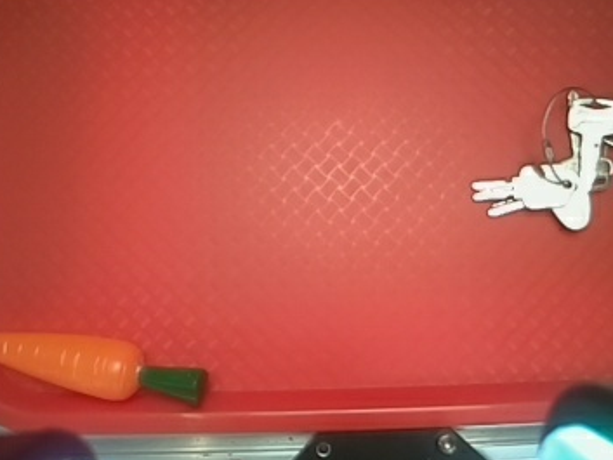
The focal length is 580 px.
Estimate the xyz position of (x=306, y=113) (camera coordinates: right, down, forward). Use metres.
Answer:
(0.000, -0.063, 0.314)

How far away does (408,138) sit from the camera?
31.1 centimetres

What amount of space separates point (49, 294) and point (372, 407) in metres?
0.18

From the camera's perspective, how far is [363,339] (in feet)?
0.97

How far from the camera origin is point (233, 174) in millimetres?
311

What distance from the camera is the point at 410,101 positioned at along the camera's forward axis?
314mm

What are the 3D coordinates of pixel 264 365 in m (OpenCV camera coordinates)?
(-0.022, 0.070, 0.295)

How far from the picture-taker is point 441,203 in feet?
1.00

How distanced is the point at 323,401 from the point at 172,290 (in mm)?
98

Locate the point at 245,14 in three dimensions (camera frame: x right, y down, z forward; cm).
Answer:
(-3.4, -11.9, 32.4)

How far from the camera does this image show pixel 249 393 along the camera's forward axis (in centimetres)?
29.2

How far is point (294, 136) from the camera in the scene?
0.31 meters

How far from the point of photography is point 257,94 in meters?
0.32

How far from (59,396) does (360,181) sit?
19.3cm

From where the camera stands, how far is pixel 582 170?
0.30 metres

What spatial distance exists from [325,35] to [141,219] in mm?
142

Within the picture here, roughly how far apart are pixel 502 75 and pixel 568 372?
165 millimetres

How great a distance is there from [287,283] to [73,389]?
121mm
